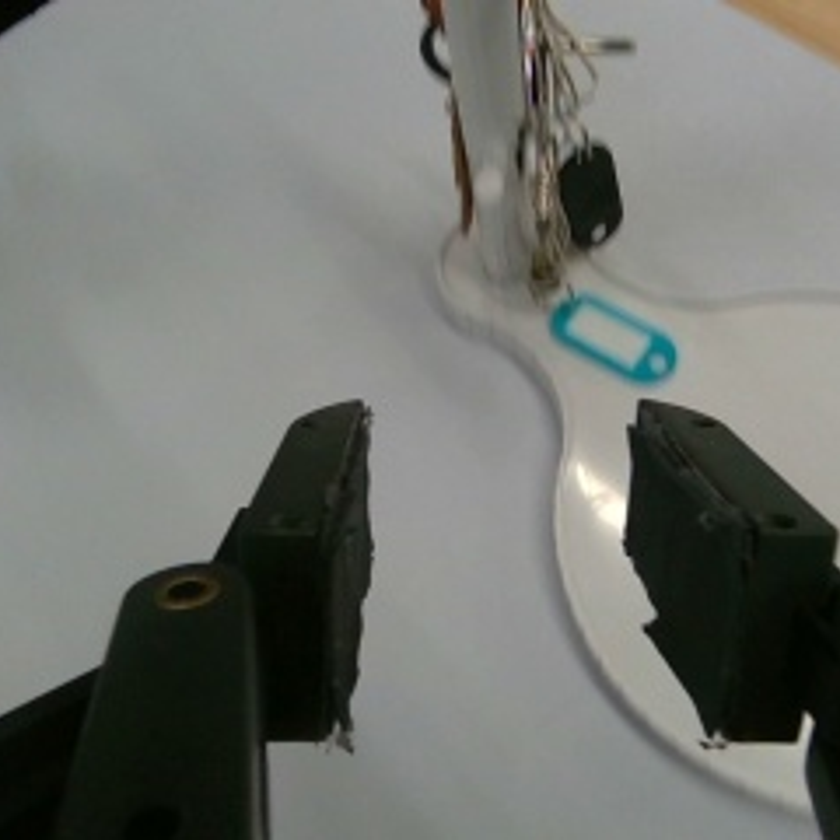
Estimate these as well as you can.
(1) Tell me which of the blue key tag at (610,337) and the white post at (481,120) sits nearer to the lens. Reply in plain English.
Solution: Checking the blue key tag at (610,337) against the white post at (481,120), the one with less depth is the white post.
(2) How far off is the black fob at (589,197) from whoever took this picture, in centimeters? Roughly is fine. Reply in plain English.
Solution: From the lens, the black fob at (589,197) is about 28cm away.
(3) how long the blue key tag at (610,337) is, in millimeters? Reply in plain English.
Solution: End to end, the blue key tag at (610,337) spans about 47mm.
